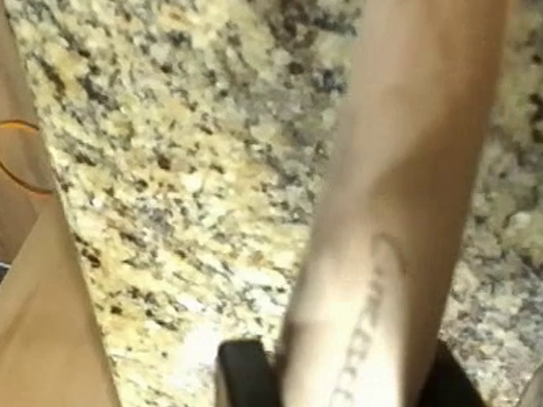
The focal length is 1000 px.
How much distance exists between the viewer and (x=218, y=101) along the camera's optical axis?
0.339 metres

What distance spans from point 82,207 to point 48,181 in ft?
5.154

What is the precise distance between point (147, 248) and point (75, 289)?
119.7 cm

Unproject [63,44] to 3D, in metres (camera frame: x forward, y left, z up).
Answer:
(0.341, 0.071, 0.054)

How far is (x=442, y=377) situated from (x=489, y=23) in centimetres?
5.2

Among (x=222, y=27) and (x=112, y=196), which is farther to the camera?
(x=112, y=196)

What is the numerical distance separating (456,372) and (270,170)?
206mm

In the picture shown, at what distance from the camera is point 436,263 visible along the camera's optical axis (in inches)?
5.74

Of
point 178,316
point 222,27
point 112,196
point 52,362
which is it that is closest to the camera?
point 222,27

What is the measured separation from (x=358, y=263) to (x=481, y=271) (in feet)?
0.747

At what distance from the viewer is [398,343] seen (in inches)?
5.75

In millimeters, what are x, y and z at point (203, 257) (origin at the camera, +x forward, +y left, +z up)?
(409, 28, -22)

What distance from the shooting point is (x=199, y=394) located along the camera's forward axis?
1.641 feet

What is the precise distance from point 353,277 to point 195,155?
223mm

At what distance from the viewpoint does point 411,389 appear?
0.150 m

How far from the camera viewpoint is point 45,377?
1.455m

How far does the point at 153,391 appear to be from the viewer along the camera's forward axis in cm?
51.4

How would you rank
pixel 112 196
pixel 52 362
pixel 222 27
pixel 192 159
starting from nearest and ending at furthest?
pixel 222 27 < pixel 192 159 < pixel 112 196 < pixel 52 362

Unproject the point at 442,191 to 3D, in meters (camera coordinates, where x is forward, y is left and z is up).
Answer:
(0.144, -0.024, 0.001)

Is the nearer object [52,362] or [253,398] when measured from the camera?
[253,398]

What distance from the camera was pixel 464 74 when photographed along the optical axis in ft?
0.463

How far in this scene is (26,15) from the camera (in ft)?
1.099
